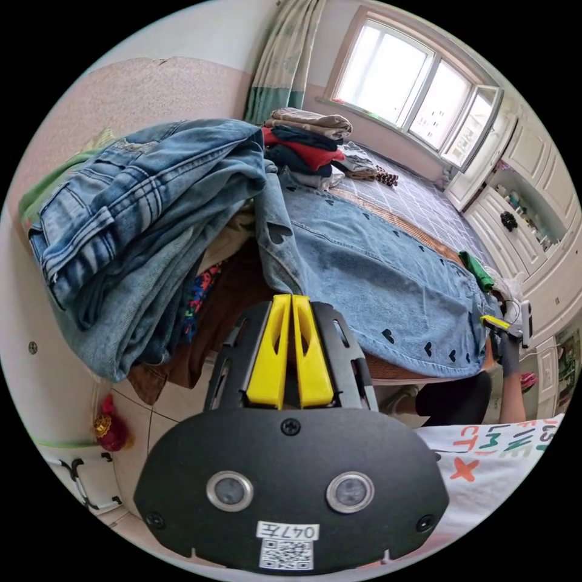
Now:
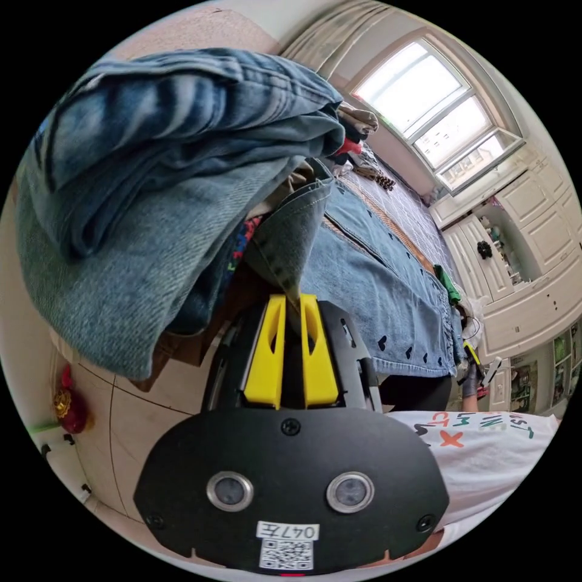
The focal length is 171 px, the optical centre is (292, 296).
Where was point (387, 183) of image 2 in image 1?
[389, 179]
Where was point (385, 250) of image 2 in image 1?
[388, 250]
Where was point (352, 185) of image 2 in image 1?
[346, 193]
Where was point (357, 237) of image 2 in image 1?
[348, 246]
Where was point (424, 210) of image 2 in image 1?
[439, 195]
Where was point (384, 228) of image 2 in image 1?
[387, 227]
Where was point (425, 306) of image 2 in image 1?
[445, 299]
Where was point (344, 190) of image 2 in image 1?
[333, 201]
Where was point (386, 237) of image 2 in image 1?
[390, 236]
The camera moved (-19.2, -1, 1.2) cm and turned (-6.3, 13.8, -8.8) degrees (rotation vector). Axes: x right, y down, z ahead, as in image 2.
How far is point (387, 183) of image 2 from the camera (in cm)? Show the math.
Match in image 1: (389, 179)
Lens distortion: too large to triangulate
Depth by eye ~ 166.1 cm
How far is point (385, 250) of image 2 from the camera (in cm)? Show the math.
Match in image 1: (388, 250)
Lens distortion: too large to triangulate
Depth by eye ~ 91.4 cm
